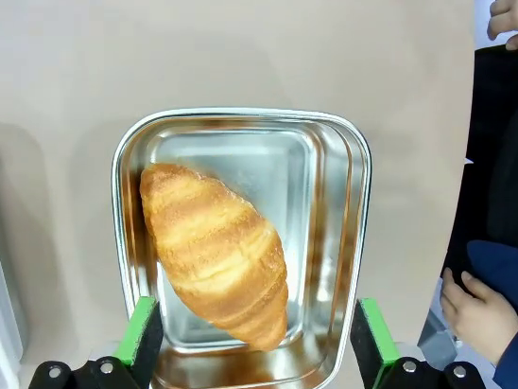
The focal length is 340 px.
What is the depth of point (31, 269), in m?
0.204
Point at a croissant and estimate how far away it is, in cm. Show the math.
Position in the image: (215, 252)
Edge pixels: (176, 294), (256, 210)
Size in pixels = sqrt((256 - 176)^2 + (294 - 210)^2) = 116 px
Real size: about 6.5 cm
Depth = focal length * real size / size in pixels = 340 * 6.5 / 116 = 19.1 cm
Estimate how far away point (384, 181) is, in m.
0.235
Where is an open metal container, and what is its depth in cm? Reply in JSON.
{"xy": [354, 213], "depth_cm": 18.5}
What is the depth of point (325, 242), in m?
0.216
